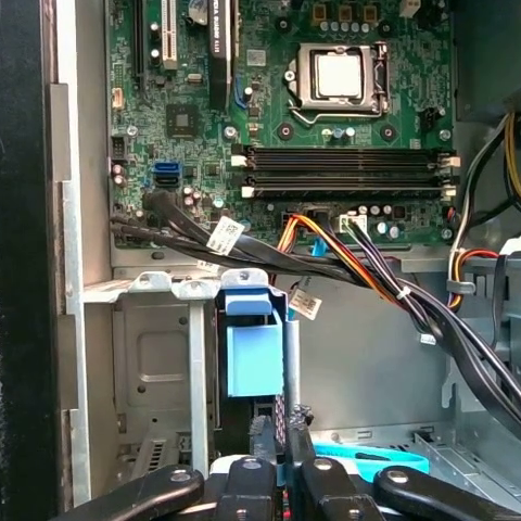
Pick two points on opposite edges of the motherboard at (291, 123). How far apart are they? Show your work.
True size ≈ 24.3 cm
Edges: (111, 123), (452, 123)
Apparent size = 452 − 111 = 341 px
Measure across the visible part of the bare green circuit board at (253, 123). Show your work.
True size ≈ 24.2 cm
Edges: (111, 123), (450, 123)
Apparent size = 450 − 111 = 339 px
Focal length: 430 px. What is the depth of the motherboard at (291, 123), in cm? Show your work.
Depth = focal length × true size / apparent size = 430 × 24.3 / 341 = 30.6 cm
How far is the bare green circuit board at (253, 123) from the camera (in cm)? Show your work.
Depth = focal length × true size / apparent size = 430 × 24.2 / 339 = 30.7 cm
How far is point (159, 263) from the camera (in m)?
0.303
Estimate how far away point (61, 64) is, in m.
0.140
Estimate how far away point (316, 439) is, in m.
0.321
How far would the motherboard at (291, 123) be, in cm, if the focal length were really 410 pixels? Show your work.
Depth = focal length × true size / apparent size = 410 × 24.3 / 341 = 29.2 cm
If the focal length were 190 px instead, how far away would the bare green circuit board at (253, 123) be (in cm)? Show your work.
Depth = focal length × true size / apparent size = 190 × 24.2 / 339 = 13.6 cm
